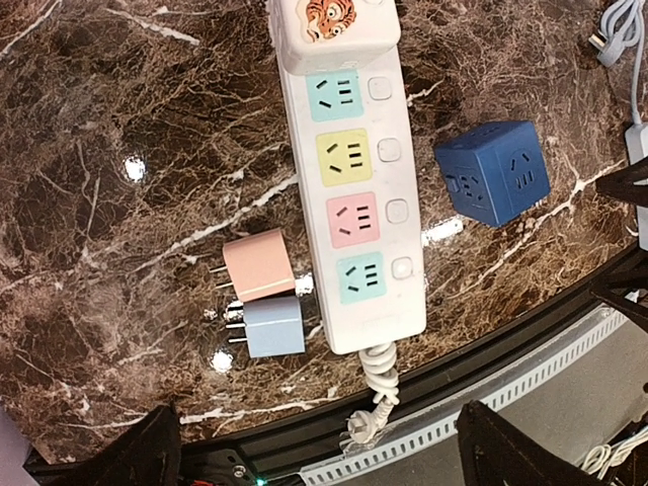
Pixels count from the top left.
**Question:** teleop check: sideways distance from claw to the cube at (493, 171)?
**Answer:** 4.5in right.

**Question:** In this image, is the tiger adapter less than 4in from the tips of the fingers? (yes/no)
**Answer:** No.

**Question:** what depth is the cube at (493, 171) at
**Answer:** Roughly 8.1in.

